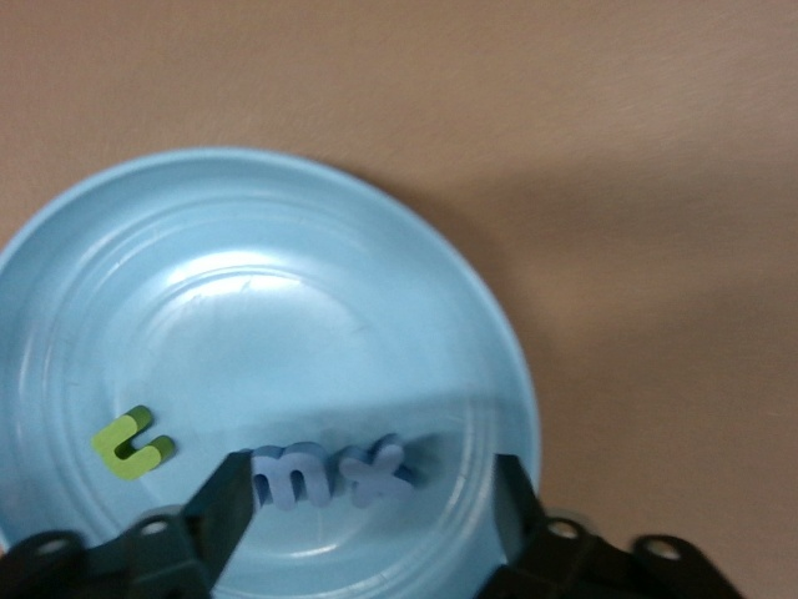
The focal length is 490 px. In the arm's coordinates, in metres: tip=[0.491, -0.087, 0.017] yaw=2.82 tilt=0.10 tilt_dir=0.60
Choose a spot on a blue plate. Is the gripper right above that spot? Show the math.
Blue plate: at (251, 293)
Spot straight below the gripper: (377, 468)
Error right in the image: about -0.045 m
Error up in the image: about 0.065 m
Image right, in the arm's axes = (cos(yaw), sin(yaw)) = (cos(2.82), sin(2.82)) = (-0.949, 0.316)
Image up, in the arm's axes = (-sin(yaw), cos(yaw)) = (-0.316, -0.949)
Move = error right * image right + error up * image up = -0.045 * (-0.949, 0.316) + 0.065 * (-0.316, -0.949) = (0.022, -0.076) m
Goal = tip + move = (0.491, -0.087) + (0.022, -0.076) = (0.513, -0.163) m
Distance to move = sqrt(0.022^2 + (-0.076)^2) = 0.079 m
Lined up (within 0.02 m)? 0.079 >= 0.02, so no
